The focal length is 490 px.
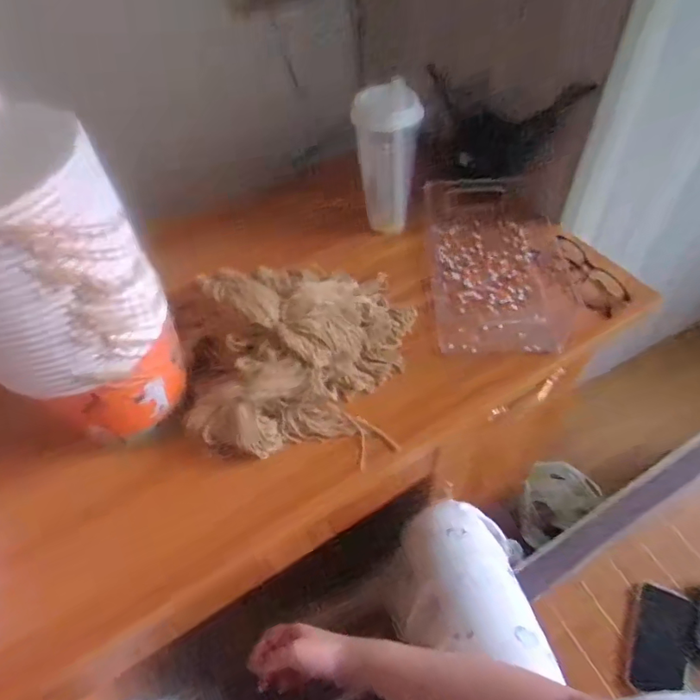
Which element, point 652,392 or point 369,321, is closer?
point 369,321

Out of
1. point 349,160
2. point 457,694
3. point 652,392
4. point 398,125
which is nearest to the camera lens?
point 457,694

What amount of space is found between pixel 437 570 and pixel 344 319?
0.34m

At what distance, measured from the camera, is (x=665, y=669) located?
2.137 feet

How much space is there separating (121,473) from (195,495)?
0.08 metres

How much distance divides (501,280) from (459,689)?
0.48 m

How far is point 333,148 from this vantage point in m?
0.68

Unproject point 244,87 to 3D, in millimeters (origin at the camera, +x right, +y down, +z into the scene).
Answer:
(-146, -365, 681)

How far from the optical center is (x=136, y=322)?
1.411ft

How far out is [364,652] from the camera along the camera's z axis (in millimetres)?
547

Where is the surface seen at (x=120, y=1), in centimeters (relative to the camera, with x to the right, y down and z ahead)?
(-29.8, -45.3, 63.6)

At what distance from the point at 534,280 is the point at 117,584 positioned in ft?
2.04

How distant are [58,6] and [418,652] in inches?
35.17

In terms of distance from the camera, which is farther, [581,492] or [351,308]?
[581,492]

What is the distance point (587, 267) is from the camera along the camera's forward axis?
64.1cm

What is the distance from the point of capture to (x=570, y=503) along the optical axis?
1126 mm

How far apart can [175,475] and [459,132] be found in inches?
23.57

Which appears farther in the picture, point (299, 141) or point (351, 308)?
point (299, 141)

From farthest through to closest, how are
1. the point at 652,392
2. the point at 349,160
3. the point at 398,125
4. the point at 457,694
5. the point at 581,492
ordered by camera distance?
the point at 581,492, the point at 652,392, the point at 349,160, the point at 398,125, the point at 457,694

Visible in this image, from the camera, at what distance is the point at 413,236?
0.75m

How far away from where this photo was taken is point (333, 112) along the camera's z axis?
2.151ft

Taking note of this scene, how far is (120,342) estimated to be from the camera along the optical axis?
0.42m

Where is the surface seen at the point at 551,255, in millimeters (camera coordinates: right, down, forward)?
(276, -129, 667)
